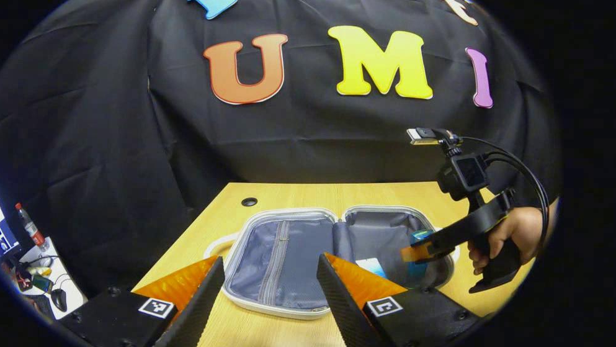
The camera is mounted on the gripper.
- distant one of point (155, 200), point (180, 213): point (180, 213)
- point (371, 163) camera distance (cm): 67
- measured depth of point (326, 218) (cm): 44
- point (310, 257) depth value (cm): 34
- point (286, 191) camera range (cm): 66
